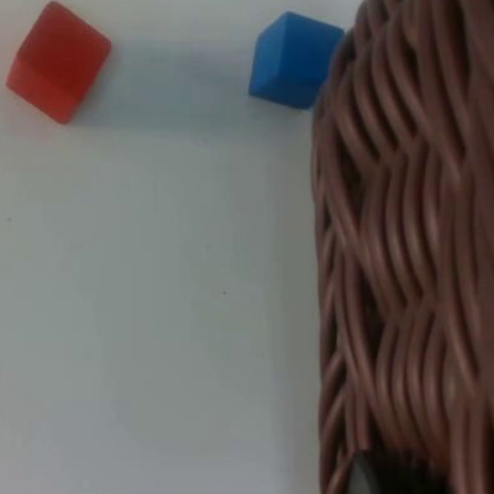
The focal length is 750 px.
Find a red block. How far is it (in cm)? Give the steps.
Pixel: (58, 59)
Edge pixels: (31, 104), (84, 22)
Size in the image = √((84 − 31)² + (104 − 22)²) = 98 px
Real size ≈ 3.8 cm
Depth = focal length × real size ÷ size in the image = 750 × 3.8 ÷ 98 = 29.1 cm
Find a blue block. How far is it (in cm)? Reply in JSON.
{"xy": [294, 59], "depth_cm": 32.5}
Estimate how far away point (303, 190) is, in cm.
35.3
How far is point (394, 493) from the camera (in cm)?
12.4
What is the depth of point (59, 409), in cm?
30.0
